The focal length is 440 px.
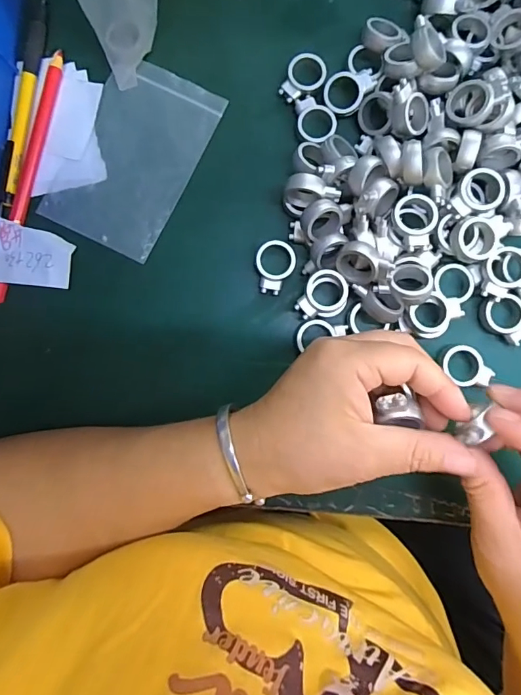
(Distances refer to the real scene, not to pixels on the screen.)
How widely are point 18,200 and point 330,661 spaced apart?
0.306 meters

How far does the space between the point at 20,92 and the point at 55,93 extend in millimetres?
23

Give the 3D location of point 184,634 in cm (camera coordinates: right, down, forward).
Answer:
(-3.0, 11.1, 19.0)

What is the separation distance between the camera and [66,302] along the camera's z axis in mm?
287

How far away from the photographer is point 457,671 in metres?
0.238

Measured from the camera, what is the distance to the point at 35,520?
0.225 m

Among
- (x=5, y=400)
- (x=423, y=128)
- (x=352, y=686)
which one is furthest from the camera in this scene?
(x=5, y=400)

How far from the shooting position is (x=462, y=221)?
26.0cm

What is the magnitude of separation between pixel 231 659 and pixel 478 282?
240 mm

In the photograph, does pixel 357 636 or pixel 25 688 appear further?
pixel 357 636

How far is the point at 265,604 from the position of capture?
0.220m

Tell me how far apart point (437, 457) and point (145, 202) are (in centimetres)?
22.6

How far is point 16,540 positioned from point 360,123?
0.305 m

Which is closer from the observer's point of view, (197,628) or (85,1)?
(197,628)

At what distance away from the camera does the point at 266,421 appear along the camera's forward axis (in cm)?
21.8

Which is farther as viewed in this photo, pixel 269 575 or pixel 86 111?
pixel 86 111

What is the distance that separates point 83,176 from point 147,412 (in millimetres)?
162

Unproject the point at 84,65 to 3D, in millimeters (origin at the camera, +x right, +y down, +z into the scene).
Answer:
(-119, -191, 274)

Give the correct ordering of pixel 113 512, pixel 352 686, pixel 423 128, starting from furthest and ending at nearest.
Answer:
pixel 423 128 > pixel 113 512 > pixel 352 686

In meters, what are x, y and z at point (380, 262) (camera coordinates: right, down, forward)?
(0.070, -0.051, 0.253)

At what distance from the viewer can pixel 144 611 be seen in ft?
0.634

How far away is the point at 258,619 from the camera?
211 millimetres

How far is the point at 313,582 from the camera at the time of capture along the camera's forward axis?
25.1 cm
